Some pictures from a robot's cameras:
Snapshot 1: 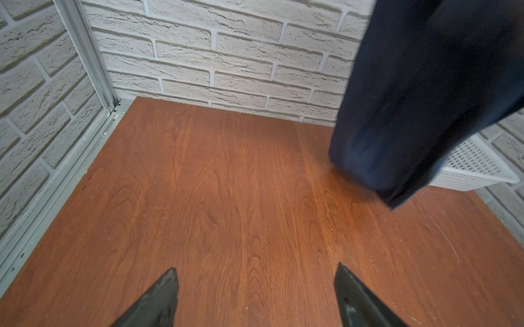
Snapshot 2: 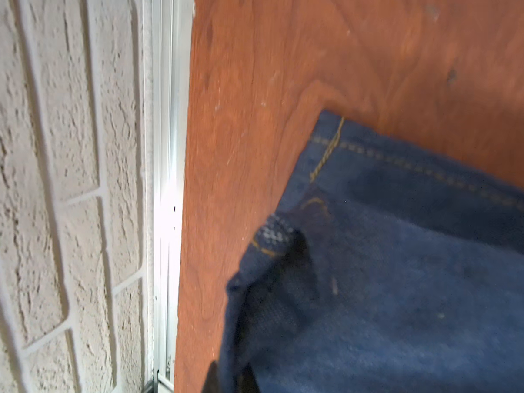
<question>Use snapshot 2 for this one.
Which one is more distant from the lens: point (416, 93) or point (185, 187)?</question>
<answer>Point (185, 187).</answer>
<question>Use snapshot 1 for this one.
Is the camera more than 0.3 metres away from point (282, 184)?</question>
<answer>Yes.</answer>
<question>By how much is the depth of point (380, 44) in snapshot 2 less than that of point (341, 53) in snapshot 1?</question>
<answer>0.354 metres.</answer>
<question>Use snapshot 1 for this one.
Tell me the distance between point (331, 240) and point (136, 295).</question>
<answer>0.372 metres.</answer>
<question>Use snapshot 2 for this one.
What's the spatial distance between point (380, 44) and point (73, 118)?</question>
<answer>0.213 metres.</answer>
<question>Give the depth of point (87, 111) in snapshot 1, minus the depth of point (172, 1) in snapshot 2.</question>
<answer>0.262 metres.</answer>
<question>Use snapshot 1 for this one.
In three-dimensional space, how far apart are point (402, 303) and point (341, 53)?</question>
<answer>0.562 metres.</answer>
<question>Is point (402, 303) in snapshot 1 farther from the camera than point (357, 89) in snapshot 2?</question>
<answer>Yes.</answer>
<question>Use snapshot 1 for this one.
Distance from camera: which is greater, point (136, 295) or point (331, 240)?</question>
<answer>Point (331, 240).</answer>
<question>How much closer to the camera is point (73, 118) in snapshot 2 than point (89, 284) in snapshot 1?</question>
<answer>0.068 metres.</answer>
